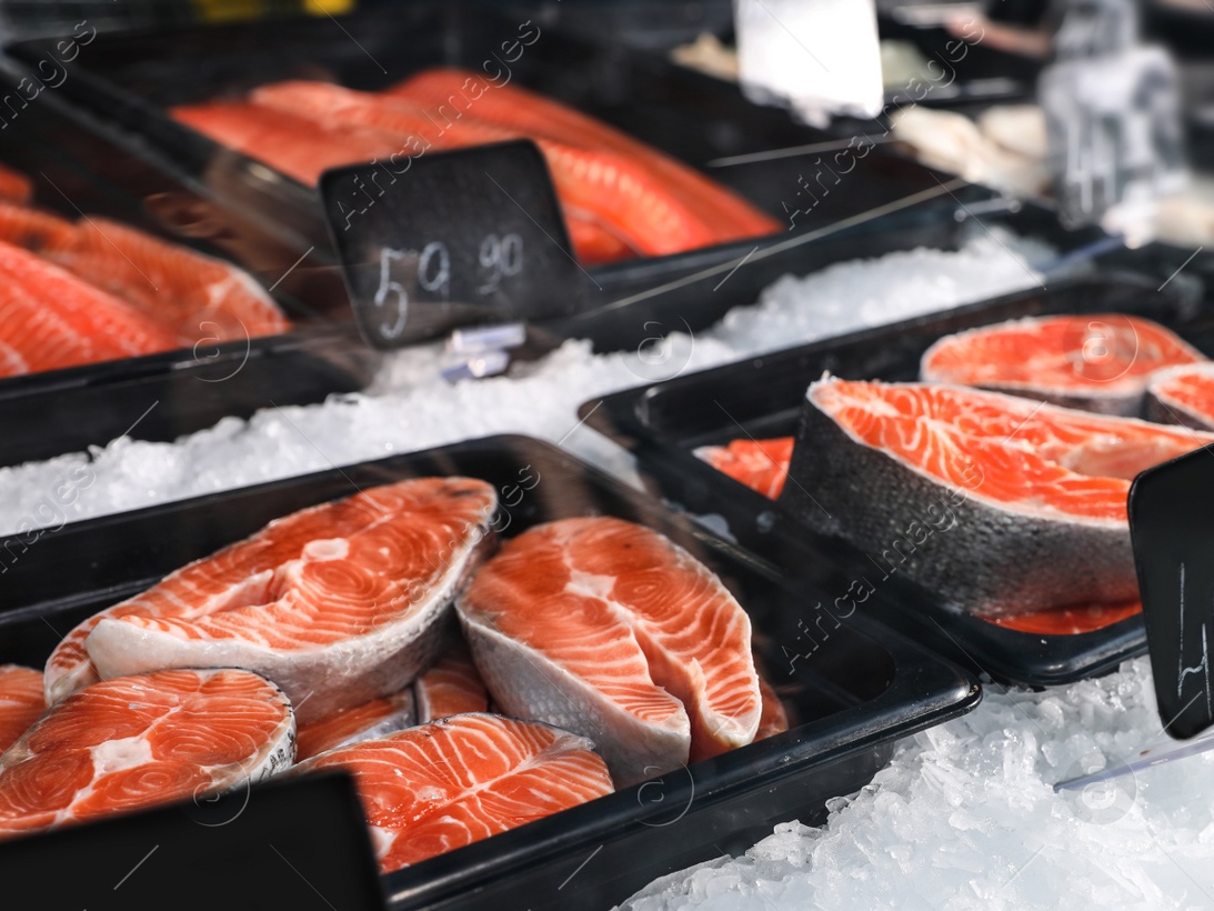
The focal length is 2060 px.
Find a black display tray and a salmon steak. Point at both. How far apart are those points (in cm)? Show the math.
Black display tray: at (896, 357), depth ~ 86.6 cm
Salmon steak: at (305, 599), depth ~ 65.8 cm
Offset in the image plane ~ 21.5 cm
Depth offset = 86.6 - 65.8 = 20.8 cm
Distance = sqrt(offset in the image plane**2 + depth offset**2) = sqrt(21.5**2 + 20.8**2) = 29.9 cm
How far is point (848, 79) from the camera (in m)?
1.094
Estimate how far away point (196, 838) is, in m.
0.458
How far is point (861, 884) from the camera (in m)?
0.602
